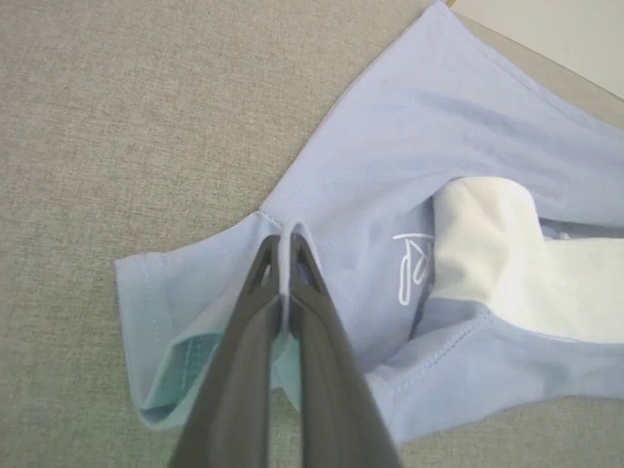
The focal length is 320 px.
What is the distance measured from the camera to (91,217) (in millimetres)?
122

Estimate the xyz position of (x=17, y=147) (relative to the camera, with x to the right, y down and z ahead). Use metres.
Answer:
(-0.124, -0.037, 0.118)

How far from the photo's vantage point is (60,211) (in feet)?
0.387

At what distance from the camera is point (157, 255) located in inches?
5.03

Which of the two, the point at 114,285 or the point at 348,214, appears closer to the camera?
the point at 114,285

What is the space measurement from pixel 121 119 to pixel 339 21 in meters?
0.179

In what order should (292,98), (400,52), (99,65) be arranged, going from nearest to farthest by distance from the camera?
(99,65), (292,98), (400,52)

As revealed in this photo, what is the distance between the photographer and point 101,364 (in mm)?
112

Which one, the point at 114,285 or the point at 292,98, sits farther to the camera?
the point at 292,98

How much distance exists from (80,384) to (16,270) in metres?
0.049

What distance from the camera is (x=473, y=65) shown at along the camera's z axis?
10.98 inches

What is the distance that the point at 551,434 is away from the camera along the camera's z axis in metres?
0.196

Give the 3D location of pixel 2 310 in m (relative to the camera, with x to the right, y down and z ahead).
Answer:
(-0.112, 0.028, 0.102)

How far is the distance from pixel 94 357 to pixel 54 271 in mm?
36

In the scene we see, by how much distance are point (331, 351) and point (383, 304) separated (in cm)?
10.0

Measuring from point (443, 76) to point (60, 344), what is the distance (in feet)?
0.950

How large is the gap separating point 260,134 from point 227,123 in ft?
0.061

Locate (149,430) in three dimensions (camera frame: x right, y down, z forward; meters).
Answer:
(-0.060, 0.073, 0.113)

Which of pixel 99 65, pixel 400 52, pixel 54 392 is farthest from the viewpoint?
pixel 400 52

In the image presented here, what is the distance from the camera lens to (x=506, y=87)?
0.283m

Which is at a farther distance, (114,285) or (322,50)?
(322,50)

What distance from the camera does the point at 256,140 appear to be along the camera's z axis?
16.5 centimetres

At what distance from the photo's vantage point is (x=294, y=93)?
0.188 m
